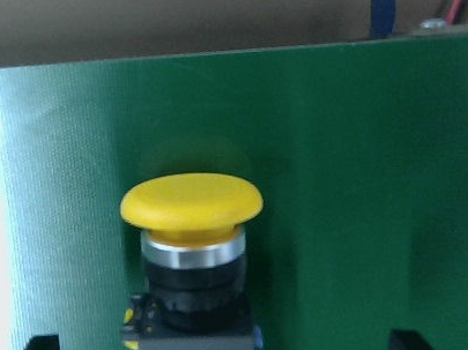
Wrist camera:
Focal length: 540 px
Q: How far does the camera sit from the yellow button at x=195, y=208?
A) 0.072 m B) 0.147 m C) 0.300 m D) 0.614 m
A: B
